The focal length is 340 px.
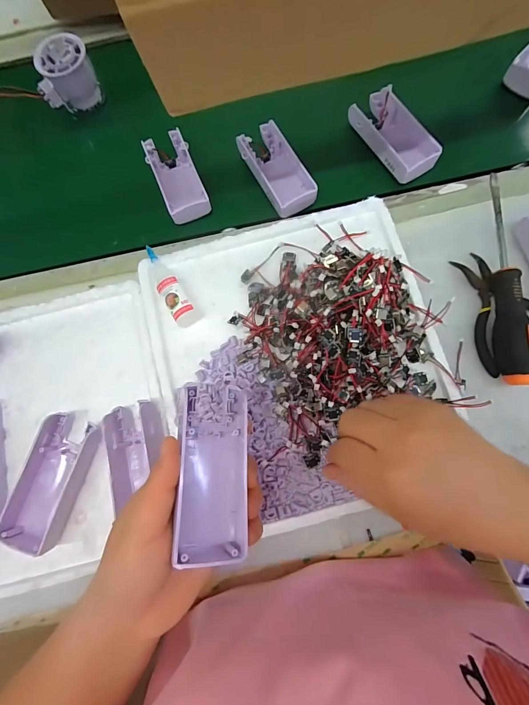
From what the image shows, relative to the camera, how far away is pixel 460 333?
328mm

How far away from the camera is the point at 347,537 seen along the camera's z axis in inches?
11.85

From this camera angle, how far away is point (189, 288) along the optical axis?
0.337 m

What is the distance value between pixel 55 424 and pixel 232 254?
227mm

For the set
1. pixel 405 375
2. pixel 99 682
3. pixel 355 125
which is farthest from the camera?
pixel 355 125

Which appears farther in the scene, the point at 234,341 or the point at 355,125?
the point at 355,125

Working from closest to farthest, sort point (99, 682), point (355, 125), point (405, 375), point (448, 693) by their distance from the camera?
1. point (448, 693)
2. point (99, 682)
3. point (405, 375)
4. point (355, 125)

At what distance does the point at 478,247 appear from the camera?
347 millimetres

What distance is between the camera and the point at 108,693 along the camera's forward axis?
0.682 ft

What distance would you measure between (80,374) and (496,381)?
1.289 ft

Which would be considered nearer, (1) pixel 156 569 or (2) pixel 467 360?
(1) pixel 156 569

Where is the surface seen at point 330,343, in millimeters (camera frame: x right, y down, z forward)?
(54, -7, 281)

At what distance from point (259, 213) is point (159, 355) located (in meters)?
0.199

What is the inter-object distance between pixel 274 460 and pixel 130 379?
0.156 meters

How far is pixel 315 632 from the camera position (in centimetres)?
20.5

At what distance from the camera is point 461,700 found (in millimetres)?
165

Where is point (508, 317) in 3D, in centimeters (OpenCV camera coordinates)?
(21.9, -3.2, 30.7)

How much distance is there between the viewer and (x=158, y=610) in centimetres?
20.8

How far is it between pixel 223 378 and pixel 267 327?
2.39 inches

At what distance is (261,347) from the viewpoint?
31.6cm

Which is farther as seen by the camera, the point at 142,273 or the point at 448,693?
the point at 142,273

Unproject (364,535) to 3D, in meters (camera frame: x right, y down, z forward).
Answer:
(0.088, 0.162, 0.302)

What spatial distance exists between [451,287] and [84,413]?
14.74 inches
